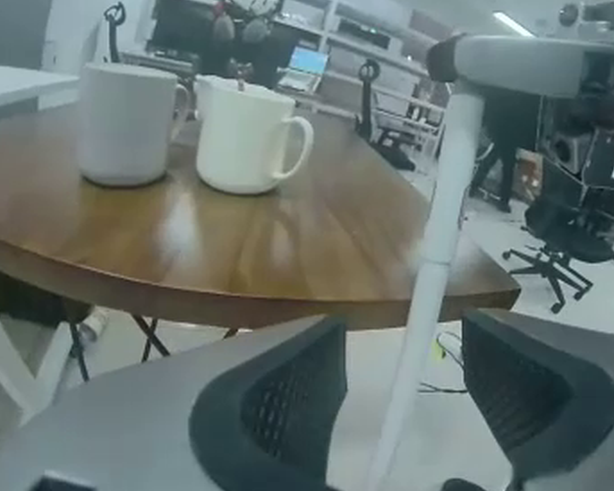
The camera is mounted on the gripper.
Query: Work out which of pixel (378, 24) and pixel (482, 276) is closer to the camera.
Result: pixel (482, 276)
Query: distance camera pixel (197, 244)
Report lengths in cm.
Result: 18.8 cm
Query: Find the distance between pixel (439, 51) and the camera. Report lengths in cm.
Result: 11.2 cm
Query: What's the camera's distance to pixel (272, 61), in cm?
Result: 137.5 cm
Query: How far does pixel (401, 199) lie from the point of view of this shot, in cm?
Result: 33.8 cm
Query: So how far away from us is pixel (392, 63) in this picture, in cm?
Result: 291.6 cm
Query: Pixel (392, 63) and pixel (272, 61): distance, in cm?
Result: 242.6 cm
